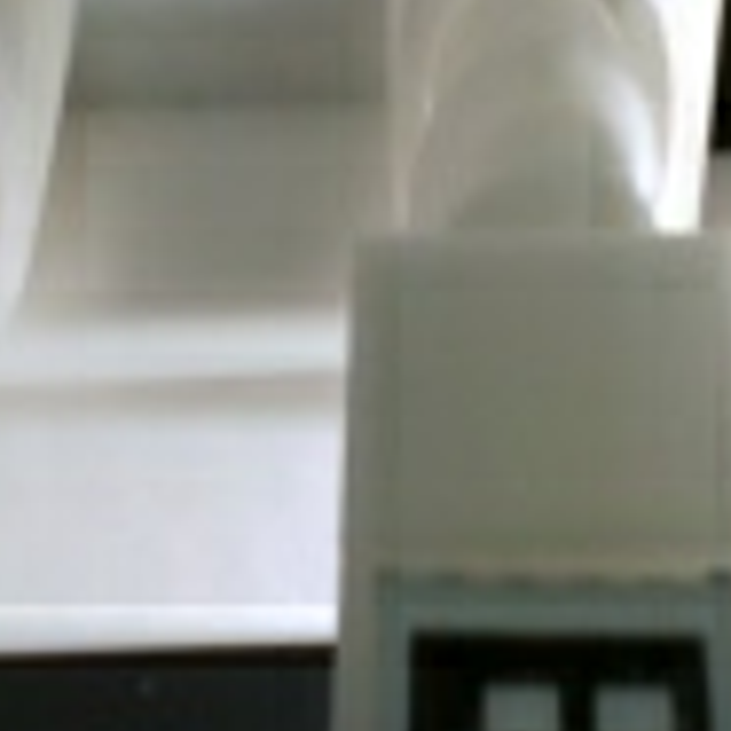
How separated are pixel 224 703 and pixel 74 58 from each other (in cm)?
6.6

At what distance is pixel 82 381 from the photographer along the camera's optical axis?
143 millimetres

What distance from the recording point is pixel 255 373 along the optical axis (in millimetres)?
143

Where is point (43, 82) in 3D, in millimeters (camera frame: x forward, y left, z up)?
(136, 34, 17)

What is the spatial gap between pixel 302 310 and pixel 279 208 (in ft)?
0.04

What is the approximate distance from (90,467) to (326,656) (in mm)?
59

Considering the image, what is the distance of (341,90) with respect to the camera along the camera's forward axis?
158 mm

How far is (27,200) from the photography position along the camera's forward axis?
13.5 cm

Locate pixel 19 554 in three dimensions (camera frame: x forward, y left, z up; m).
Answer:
(0.148, 0.040, -0.012)

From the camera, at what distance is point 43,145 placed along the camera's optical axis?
13.6cm

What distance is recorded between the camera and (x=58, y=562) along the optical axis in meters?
0.15

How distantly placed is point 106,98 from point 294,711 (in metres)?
0.07

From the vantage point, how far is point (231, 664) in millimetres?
193

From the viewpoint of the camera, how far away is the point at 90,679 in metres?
0.20

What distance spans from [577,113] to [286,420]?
5.1cm

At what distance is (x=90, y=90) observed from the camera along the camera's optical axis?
0.16 m

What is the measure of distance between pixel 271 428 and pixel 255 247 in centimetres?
1.3

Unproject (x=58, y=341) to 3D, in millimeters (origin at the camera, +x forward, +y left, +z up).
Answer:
(142, 34, 1)
